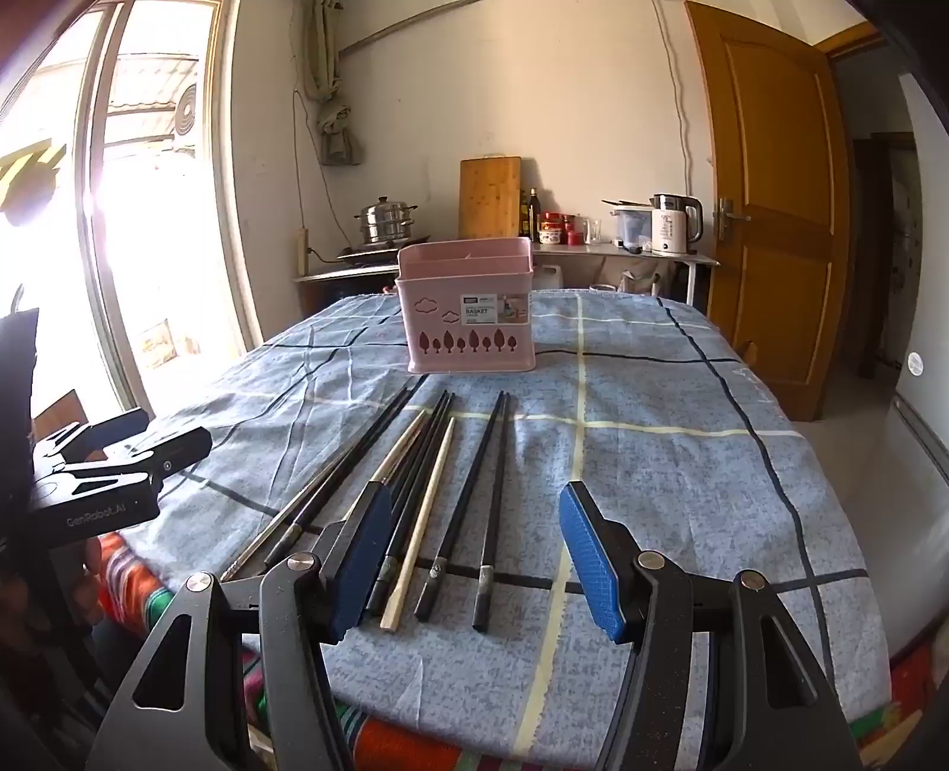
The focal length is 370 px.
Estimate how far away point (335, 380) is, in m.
0.42
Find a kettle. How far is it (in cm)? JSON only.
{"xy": [674, 233], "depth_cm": 108.9}
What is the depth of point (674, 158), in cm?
126.1
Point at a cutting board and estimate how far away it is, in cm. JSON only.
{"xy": [489, 191], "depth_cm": 156.5}
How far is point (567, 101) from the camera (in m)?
1.28
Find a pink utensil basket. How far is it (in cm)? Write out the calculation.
Position in the image: (462, 293)
Edge pixels: (402, 308), (529, 304)
Span in the image = sqrt((529 - 402)^2 + (308 - 304)^2) = 127 px
True span: about 13.9 cm
Distance = focal length * true span / span in the image = 370 * 13.9 / 127 = 40.5 cm
